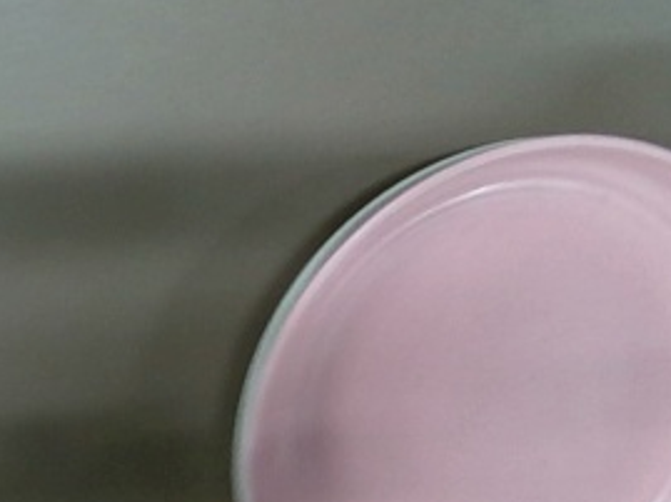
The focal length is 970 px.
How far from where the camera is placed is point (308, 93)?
30.6 cm

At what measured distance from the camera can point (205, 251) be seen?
305 mm

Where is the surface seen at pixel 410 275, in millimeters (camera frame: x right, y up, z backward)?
(23, -8, -319)

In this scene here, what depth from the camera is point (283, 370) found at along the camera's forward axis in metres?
0.305

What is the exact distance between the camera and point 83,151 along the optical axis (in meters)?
0.287

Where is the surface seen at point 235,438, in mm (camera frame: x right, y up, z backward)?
(-34, -63, -320)

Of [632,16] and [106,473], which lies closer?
[106,473]

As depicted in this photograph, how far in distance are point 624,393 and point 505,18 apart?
13.6cm

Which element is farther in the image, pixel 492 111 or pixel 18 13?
pixel 492 111

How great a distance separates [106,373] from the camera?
302mm

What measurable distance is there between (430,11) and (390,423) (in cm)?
13.4

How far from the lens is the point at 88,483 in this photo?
30.7cm

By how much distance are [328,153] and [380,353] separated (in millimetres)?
67

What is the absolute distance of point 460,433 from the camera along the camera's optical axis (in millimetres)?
338

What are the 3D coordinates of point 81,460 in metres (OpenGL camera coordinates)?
(-0.083, -0.068, -0.304)

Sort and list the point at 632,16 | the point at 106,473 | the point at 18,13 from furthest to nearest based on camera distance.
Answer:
the point at 632,16 > the point at 106,473 > the point at 18,13

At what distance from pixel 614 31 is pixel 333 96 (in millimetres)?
98

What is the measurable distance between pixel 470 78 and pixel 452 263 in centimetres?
5.9

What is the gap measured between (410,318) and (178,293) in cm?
7.6

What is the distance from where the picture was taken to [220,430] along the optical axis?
318 millimetres

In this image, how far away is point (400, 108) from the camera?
1.040 feet

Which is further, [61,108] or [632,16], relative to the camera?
[632,16]

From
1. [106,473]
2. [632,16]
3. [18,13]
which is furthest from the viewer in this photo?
[632,16]
